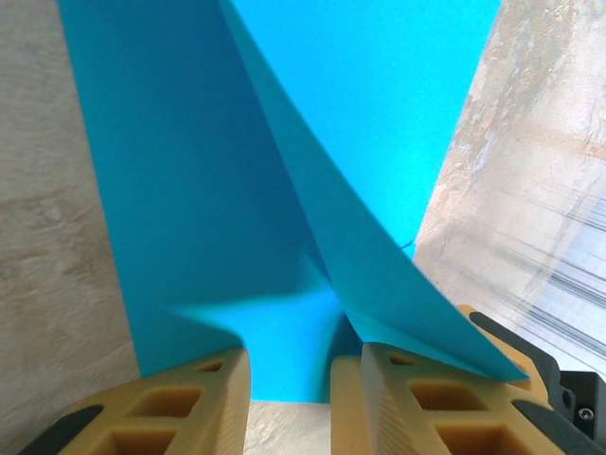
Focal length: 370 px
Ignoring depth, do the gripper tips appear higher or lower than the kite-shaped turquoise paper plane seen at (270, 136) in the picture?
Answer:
Lower.
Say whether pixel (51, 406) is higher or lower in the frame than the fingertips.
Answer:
Lower.
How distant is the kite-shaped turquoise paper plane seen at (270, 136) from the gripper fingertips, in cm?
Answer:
5.7 centimetres.
